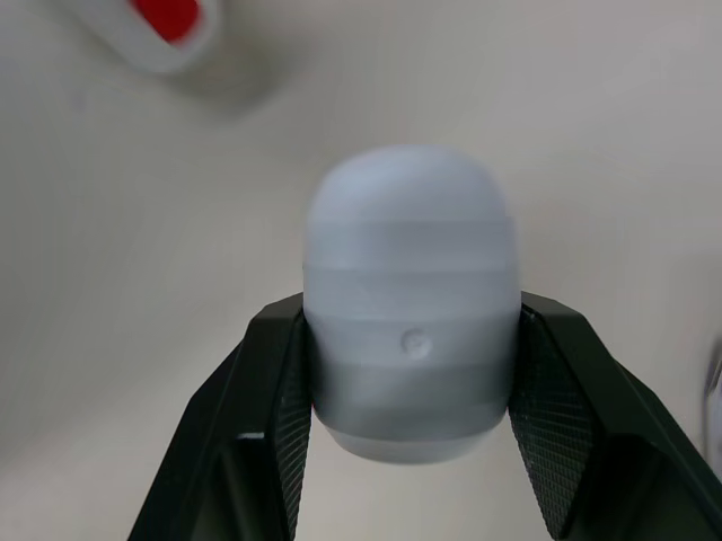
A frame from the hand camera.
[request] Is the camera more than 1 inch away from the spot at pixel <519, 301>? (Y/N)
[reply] Y
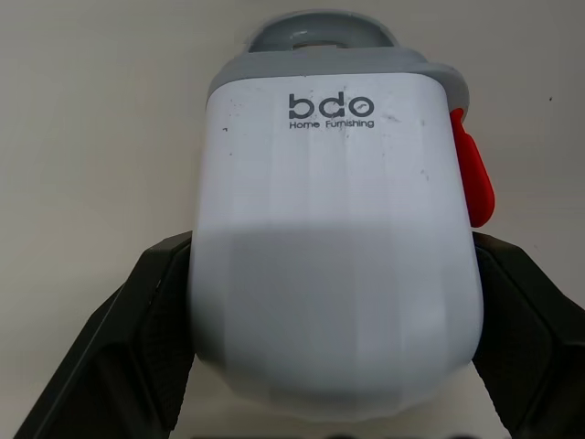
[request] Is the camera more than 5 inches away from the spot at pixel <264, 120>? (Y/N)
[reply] N
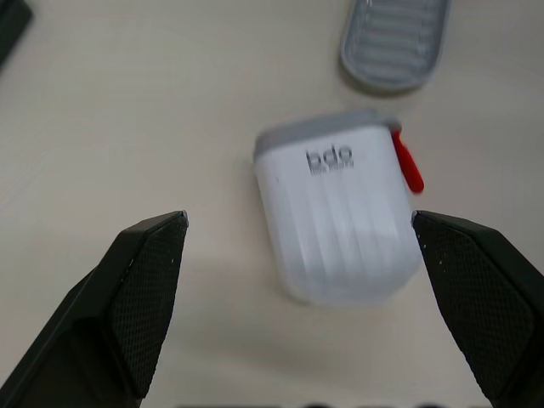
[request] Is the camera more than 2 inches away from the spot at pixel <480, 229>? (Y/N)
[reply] Y
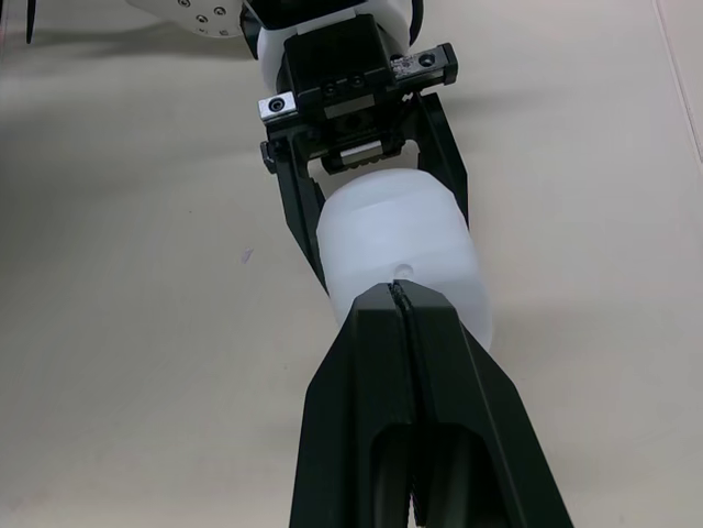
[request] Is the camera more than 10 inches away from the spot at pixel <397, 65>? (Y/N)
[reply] N
